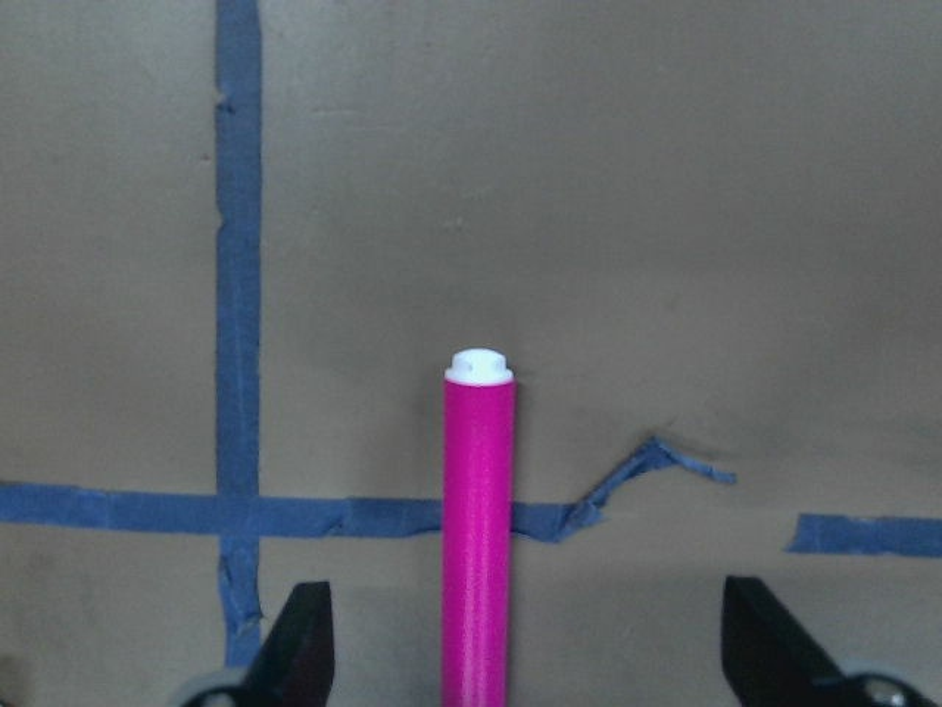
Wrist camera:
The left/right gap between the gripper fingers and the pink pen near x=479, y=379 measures 11 mm to the left.
